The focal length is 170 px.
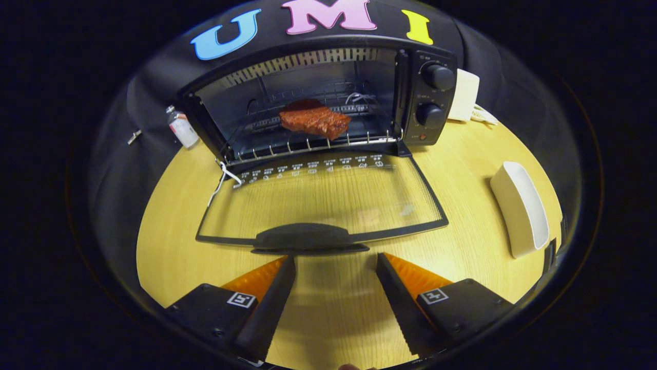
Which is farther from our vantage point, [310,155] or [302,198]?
[310,155]

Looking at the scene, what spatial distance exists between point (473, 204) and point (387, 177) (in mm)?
136

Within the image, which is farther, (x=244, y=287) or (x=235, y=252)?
(x=235, y=252)

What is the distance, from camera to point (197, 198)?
0.796ft

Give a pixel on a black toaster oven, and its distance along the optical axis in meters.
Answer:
[430, 97], 0.140 meters

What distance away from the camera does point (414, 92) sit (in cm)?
13.7

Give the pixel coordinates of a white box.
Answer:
[464, 95]

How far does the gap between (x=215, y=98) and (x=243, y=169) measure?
135 millimetres

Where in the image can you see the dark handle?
[303, 237]

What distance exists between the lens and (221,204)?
21.5 cm

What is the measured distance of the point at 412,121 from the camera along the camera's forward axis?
172mm

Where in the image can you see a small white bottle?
(182, 128)

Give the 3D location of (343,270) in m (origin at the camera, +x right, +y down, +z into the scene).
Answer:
(0.010, 0.090, 0.152)

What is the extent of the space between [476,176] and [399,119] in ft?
0.554

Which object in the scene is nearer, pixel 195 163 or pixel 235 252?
pixel 235 252

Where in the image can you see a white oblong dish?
(519,207)

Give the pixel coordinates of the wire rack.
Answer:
[308, 145]

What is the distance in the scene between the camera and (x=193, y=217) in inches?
8.53

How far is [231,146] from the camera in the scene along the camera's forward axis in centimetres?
21.3

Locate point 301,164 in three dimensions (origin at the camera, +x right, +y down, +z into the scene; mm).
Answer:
(-48, -46, 242)

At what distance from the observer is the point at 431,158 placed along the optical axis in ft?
0.753

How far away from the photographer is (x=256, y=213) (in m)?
0.202

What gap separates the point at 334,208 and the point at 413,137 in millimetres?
149
